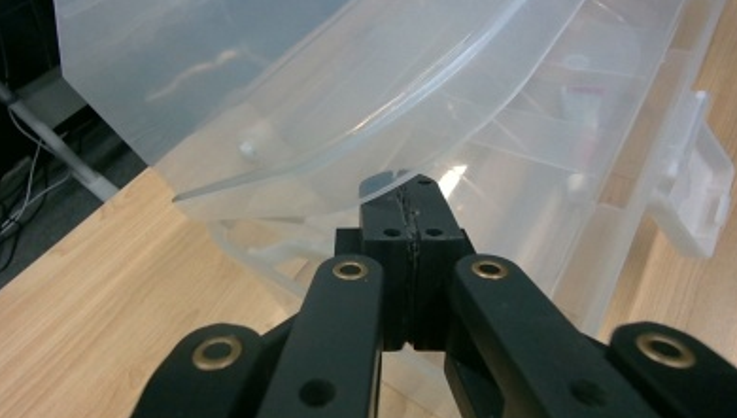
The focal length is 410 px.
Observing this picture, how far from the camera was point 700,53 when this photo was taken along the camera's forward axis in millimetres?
370

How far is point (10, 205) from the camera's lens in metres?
1.54

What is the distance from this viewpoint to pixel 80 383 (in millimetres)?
281

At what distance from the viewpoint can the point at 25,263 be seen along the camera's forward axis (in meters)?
1.33

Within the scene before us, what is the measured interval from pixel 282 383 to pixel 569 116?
366 mm

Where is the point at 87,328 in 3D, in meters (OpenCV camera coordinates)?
(-0.216, 0.091, 0.310)

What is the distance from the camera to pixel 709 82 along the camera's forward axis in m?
0.35

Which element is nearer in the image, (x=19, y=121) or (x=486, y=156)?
(x=486, y=156)

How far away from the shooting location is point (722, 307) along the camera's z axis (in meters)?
0.23

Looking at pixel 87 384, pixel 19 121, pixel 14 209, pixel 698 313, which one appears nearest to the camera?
pixel 698 313

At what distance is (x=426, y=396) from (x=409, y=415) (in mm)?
14

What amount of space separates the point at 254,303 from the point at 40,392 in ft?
0.52

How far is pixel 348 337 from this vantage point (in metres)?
0.06

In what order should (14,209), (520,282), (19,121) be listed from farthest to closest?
(14,209)
(19,121)
(520,282)

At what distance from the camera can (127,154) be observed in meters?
1.62

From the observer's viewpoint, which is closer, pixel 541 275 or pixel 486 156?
pixel 541 275

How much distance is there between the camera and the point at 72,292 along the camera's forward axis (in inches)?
13.25

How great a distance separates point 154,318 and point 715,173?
1.230 feet

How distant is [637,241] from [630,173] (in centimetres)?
6.6

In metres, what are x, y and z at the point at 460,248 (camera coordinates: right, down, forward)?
(0.019, 0.008, 0.087)

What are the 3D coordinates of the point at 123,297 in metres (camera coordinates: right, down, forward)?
(-0.195, 0.071, 0.323)

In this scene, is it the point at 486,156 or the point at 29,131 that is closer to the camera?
the point at 486,156

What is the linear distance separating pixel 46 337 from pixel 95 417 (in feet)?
0.30
